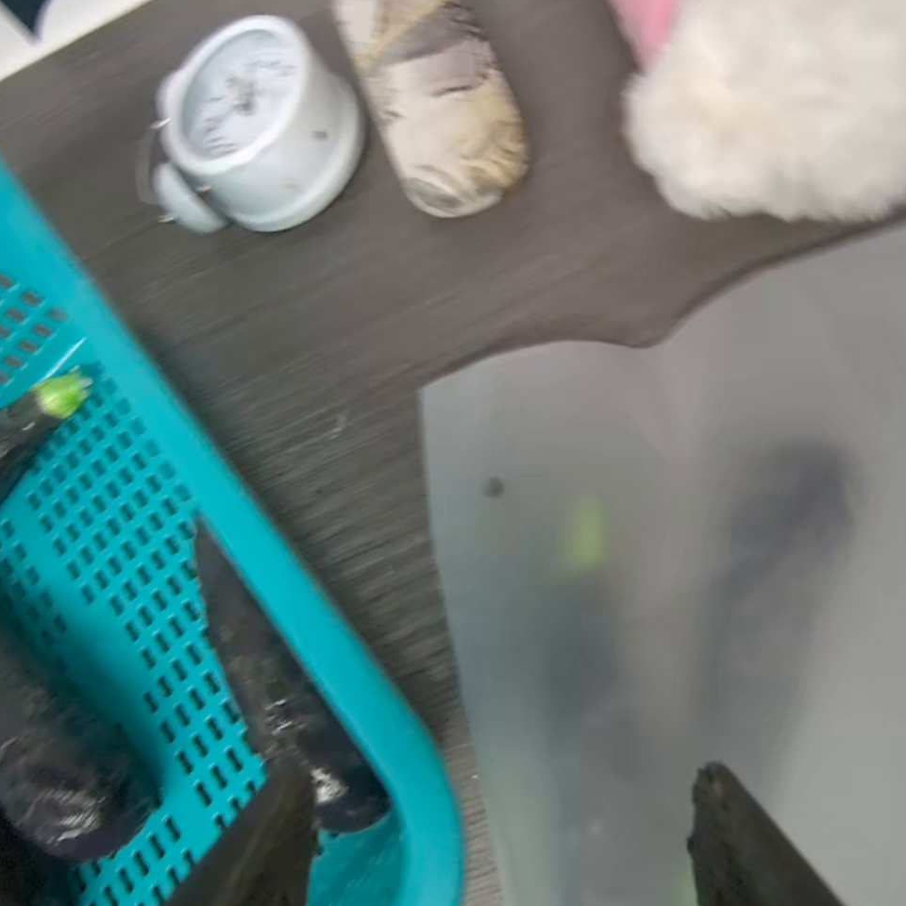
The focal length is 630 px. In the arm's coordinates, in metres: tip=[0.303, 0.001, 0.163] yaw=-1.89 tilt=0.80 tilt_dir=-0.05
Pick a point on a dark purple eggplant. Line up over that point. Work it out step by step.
Dark purple eggplant: at (295, 730)
Going straight down, the gripper lands at: (629, 706)
Error right in the image ≈ -0.110 m
Error up in the image ≈ -0.007 m
Image right, in the arm's axes = (cos(yaw), sin(yaw)) = (cos(-1.89), sin(-1.89)) = (-0.314, -0.949)
Image up, in the arm's axes = (-sin(yaw), cos(yaw)) = (0.949, -0.314)
Move = error right · image right + error up · image up = -0.110 · (-0.314, -0.949) + (-0.007) · (0.949, -0.314) = (0.028, 0.107) m
Goal = tip + move = (0.303, 0.001) + (0.028, 0.107) = (0.331, 0.108) m
Distance to move = √(0.028² + 0.107²) = 0.111 m
Lined up before moving (within 0.02 m)? 0.111 ≥ 0.02, so no
